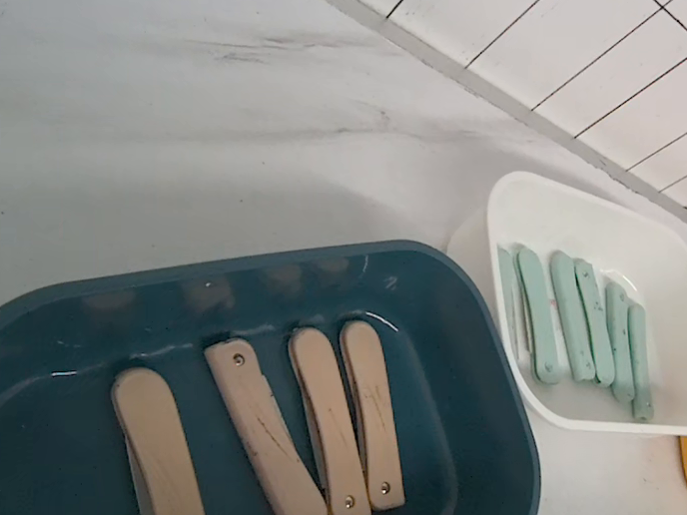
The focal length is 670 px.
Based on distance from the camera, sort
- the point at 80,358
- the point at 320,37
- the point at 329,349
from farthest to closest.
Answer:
the point at 320,37, the point at 329,349, the point at 80,358

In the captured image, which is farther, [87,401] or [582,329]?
[582,329]

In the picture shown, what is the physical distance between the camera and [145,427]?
31.6 cm

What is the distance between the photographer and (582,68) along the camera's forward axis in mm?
560

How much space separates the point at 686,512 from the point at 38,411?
463 mm

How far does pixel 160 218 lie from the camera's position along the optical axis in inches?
14.66

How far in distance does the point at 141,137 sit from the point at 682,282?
41.3cm

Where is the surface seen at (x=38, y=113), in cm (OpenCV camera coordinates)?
(-13.3, -6.1, 36.2)

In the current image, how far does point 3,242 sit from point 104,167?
5.7 centimetres

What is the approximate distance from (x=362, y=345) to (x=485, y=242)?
0.093 metres

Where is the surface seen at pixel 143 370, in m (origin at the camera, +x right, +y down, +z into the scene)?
(-0.082, 0.048, 0.324)

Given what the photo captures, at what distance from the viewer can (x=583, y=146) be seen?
63.6cm

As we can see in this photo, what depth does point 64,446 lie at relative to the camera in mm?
310

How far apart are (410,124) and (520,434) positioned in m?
0.232

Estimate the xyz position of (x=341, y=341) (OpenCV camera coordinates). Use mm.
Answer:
(3, 45, 384)

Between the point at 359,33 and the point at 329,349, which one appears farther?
the point at 359,33

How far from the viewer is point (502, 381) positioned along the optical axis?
36.2 centimetres

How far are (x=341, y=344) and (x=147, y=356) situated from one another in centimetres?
9.9

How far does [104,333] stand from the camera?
1.023ft

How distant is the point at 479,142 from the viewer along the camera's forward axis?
0.527 m

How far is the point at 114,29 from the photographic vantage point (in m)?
0.400

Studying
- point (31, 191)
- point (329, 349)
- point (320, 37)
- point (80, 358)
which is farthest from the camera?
point (320, 37)
